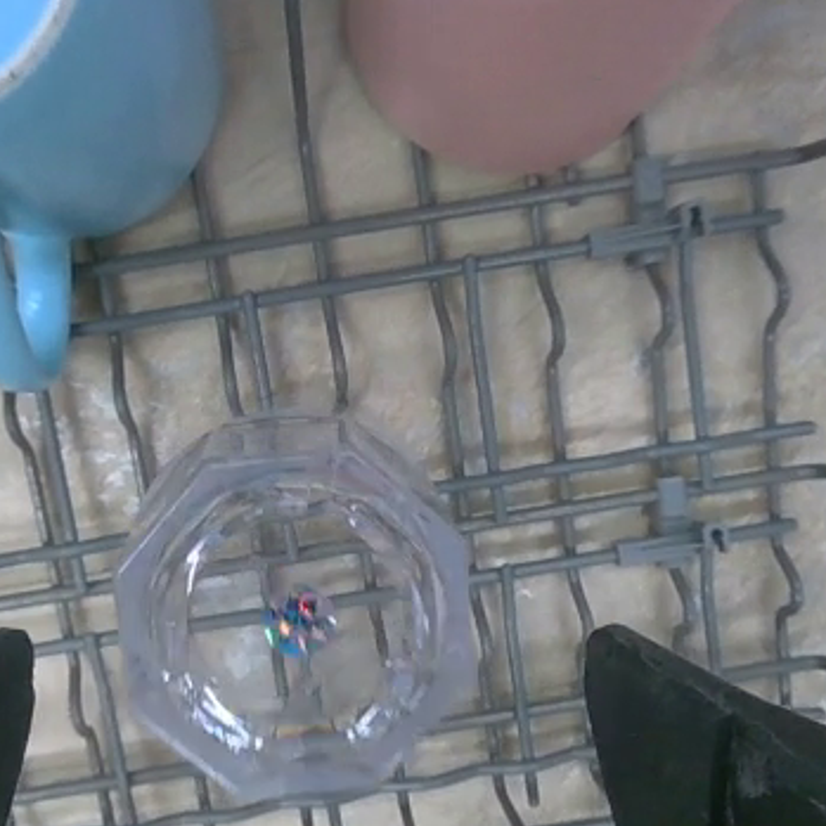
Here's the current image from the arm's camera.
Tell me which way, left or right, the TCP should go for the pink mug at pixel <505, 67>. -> Right.
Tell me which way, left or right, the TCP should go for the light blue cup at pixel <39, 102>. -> Left.
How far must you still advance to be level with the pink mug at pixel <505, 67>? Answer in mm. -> 106 millimetres.
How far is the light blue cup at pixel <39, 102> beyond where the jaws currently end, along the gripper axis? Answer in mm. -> 63 millimetres.
